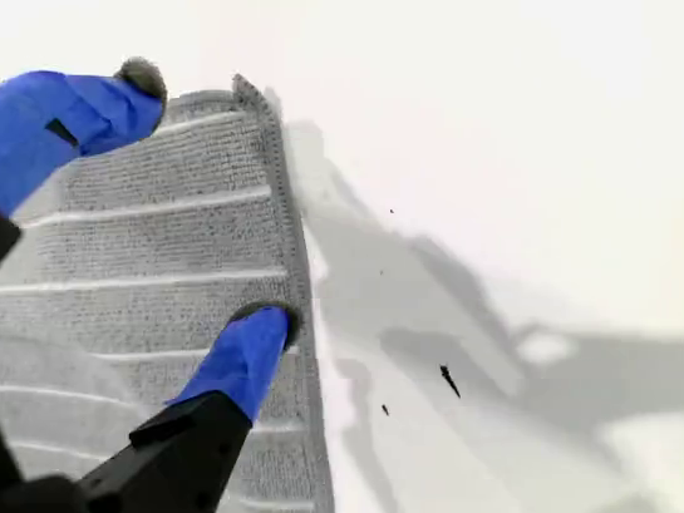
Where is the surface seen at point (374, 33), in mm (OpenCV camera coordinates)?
(8, -58, 149)

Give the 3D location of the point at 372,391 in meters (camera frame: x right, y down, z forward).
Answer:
(0.009, 0.040, 0.167)

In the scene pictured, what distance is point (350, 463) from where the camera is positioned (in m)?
0.175

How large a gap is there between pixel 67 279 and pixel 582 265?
173mm

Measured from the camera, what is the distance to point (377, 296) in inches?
6.33

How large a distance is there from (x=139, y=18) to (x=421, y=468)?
0.165 meters

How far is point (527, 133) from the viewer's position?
0.449ft

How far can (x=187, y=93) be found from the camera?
0.177 meters

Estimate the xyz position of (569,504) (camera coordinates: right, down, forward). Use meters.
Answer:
(0.058, 0.063, 0.146)

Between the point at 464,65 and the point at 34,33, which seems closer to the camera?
the point at 464,65

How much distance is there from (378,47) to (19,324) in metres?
0.176

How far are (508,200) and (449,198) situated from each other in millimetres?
15

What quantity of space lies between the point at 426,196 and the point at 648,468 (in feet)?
0.276

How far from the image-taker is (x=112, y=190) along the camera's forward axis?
0.194 m

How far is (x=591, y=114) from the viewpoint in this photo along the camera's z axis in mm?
130

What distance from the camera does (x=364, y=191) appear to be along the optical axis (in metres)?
0.157

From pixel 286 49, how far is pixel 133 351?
11.5 centimetres

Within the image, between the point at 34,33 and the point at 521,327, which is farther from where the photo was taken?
the point at 34,33

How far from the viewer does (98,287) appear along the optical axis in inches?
7.89

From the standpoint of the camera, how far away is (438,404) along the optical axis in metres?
0.158
